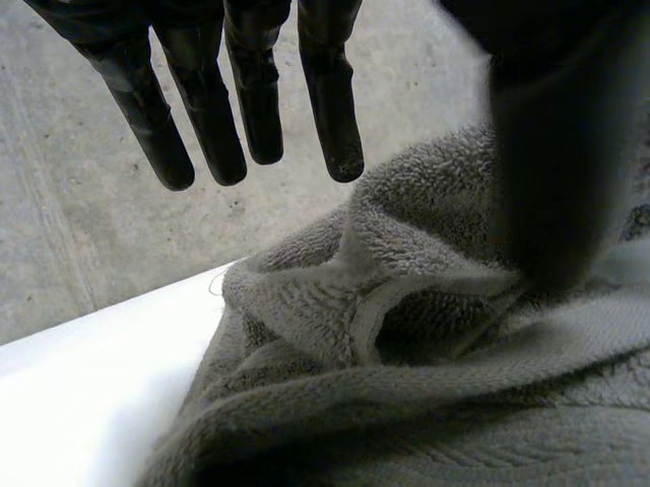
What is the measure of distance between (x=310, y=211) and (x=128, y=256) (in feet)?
0.888

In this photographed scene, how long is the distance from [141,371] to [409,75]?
71.8 centimetres

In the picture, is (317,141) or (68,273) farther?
(317,141)

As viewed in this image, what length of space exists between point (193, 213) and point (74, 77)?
0.656 feet

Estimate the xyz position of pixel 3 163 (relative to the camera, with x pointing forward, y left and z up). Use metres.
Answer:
(0.410, 0.335, 0.086)

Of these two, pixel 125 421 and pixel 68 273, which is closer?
pixel 125 421

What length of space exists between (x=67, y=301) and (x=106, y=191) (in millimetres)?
133

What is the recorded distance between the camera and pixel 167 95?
0.504m

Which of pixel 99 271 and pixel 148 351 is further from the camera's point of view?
pixel 99 271

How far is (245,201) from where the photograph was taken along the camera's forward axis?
1.862 feet

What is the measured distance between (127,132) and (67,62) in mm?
92

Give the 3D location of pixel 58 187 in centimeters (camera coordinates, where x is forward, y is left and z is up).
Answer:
(43.8, 29.6, 6.6)

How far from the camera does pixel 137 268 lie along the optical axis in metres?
0.485

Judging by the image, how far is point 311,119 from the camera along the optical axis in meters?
0.631

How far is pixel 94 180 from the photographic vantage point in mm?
458

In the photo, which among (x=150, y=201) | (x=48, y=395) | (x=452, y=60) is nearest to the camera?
(x=48, y=395)

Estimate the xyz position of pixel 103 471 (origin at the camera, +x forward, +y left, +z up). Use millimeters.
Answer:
(143, 81, -82)

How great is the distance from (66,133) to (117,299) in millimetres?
197

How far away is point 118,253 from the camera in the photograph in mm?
473

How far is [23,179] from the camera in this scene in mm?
420

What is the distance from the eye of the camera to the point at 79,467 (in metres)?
0.151

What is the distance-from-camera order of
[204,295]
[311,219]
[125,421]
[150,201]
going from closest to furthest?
[125,421] < [204,295] < [150,201] < [311,219]

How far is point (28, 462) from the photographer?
16.4 cm
